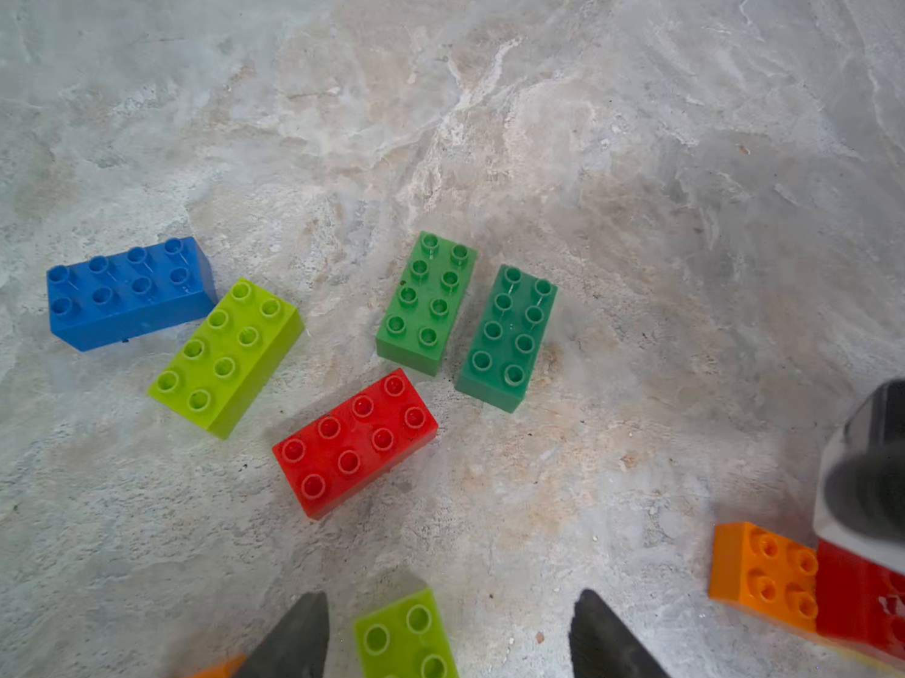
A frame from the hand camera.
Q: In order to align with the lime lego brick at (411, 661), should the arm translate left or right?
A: It's left for the lime lego brick at (411, 661).
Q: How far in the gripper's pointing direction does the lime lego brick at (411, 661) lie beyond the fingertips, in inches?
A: That'd be 0.9 in.
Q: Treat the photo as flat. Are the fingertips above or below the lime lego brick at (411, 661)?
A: In the photo, the fingertips are above the lime lego brick at (411, 661).
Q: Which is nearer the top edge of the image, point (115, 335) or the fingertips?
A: Point (115, 335) is closer to the top edge than the fingertips.
